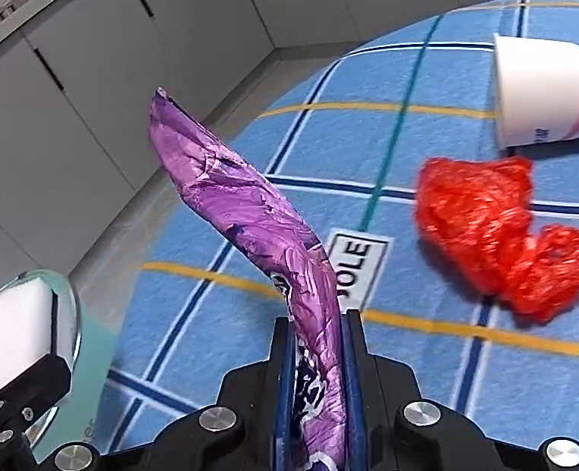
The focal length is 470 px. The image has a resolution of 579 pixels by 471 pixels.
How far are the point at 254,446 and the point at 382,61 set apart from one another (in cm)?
34.3

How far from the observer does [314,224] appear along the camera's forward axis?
0.277 metres

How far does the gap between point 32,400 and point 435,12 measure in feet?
5.008

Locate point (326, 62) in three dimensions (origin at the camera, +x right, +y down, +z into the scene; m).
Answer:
(0.139, -0.669, 1.727)

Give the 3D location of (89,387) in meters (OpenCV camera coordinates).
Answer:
(-0.147, 0.113, 0.311)

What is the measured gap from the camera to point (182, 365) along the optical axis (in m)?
0.238

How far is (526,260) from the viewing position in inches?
7.08

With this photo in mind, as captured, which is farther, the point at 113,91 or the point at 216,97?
the point at 216,97

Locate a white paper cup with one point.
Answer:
(567, 91)

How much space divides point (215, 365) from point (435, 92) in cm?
23.7

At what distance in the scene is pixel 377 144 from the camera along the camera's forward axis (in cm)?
30.4

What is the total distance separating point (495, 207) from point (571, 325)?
0.064m

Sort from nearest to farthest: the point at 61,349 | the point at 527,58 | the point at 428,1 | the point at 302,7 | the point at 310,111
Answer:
1. the point at 61,349
2. the point at 527,58
3. the point at 310,111
4. the point at 428,1
5. the point at 302,7

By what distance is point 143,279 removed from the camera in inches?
11.73

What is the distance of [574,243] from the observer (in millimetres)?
176

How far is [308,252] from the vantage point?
0.410 feet

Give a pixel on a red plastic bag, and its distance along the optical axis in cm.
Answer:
(499, 233), 18.3 cm

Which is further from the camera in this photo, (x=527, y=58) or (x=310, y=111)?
(x=310, y=111)

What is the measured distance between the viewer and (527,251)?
18.1 cm

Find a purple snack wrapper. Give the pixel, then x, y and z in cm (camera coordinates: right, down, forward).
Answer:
(256, 215), at (-0.9, -0.6, 13.4)
